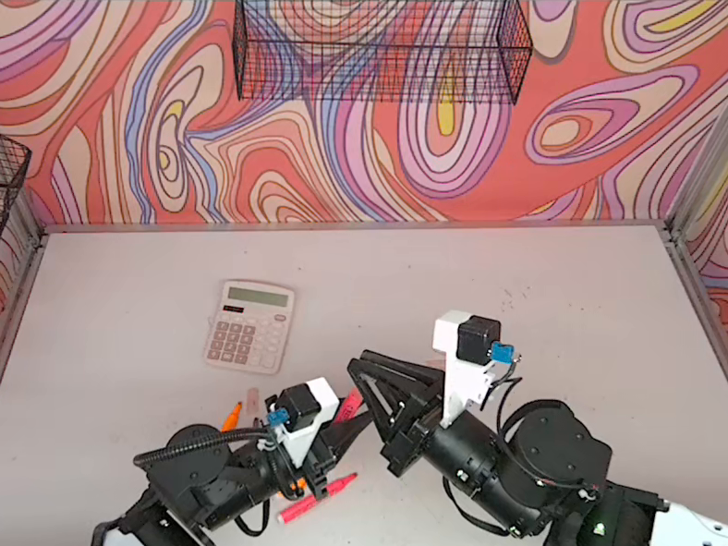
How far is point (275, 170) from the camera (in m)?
1.19
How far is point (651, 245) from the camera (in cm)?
124.4
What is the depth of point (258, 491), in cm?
64.3
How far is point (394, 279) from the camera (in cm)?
116.3
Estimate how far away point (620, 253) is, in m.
1.24
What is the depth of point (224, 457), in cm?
57.9
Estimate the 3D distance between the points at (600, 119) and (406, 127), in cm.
32.6
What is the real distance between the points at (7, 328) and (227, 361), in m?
0.40
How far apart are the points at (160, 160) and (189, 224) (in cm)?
14.3
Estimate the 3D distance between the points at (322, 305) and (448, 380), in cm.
57.9
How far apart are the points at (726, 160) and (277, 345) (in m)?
0.82
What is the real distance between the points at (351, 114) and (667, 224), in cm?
65.1
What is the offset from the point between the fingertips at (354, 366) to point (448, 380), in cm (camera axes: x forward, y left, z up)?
-8.6, -7.3, -0.2
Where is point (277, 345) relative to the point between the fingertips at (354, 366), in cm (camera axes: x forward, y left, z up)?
41.5, 10.3, -1.2
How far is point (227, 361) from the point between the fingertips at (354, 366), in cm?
43.9
